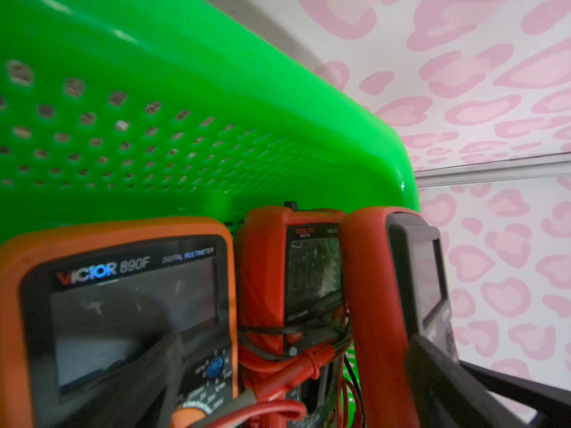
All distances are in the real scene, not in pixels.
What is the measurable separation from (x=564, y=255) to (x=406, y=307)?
1.761ft

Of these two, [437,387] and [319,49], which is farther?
[319,49]

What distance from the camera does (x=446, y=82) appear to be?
0.754 ft

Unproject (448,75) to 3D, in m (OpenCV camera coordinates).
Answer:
(0.152, -0.122, 0.219)

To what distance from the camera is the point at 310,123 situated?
0.307 feet

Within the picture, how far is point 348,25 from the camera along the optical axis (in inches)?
6.74

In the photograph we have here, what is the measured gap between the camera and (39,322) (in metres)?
0.07

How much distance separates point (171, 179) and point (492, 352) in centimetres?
64.0

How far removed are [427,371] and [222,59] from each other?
114 mm

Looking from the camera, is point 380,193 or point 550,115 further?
point 550,115

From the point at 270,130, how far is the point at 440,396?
10.2 cm

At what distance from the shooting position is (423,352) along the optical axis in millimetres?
83

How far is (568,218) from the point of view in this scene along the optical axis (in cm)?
39.9

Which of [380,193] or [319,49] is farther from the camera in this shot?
[319,49]

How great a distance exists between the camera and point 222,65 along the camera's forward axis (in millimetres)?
69

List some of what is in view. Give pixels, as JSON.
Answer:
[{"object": "orange meter", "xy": [113, 314]}]

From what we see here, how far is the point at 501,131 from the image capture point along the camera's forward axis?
0.33 m

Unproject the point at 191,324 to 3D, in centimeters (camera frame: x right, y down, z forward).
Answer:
(-3.9, 4.3, 10.2)
